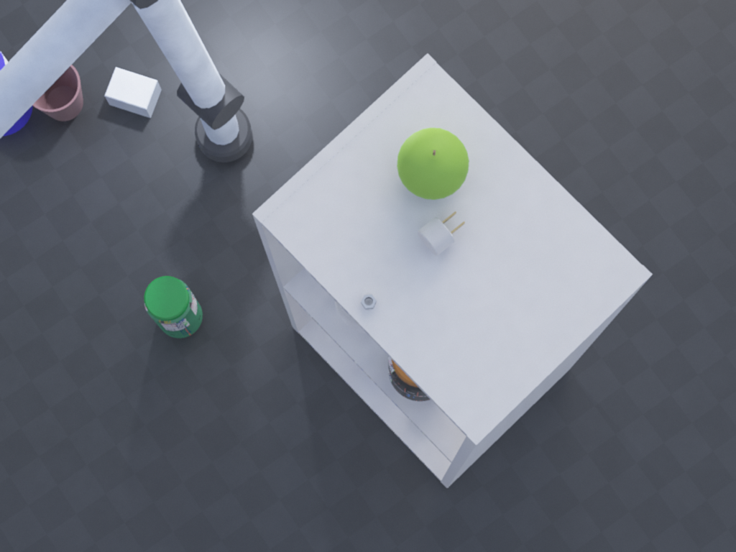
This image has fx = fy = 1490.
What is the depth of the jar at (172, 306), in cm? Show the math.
Real span ≈ 5.9 cm
Opposite edges: (154, 320), (191, 293)
Span in pixels = √((191 - 154)² + (320 - 293)²) = 46 px
Depth = focal length · real span / span in pixels = 1490 · 5.9 / 46 = 191.1 cm
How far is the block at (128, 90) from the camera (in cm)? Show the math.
Real span ≈ 7.0 cm
Opposite edges: (109, 84), (157, 100)
Span in pixels = √((157 - 109)² + (100 - 84)²) = 51 px
Depth = focal length · real span / span in pixels = 1490 · 7.0 / 51 = 204.5 cm
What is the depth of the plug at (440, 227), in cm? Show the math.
Real span ≈ 2.9 cm
Opposite edges: (433, 218), (452, 242)
Span in pixels = √((452 - 433)² + (242 - 218)²) = 31 px
Depth = focal length · real span / span in pixels = 1490 · 2.9 / 31 = 139.4 cm
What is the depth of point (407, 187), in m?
1.392
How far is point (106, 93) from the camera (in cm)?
208.0
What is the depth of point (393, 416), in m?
2.014
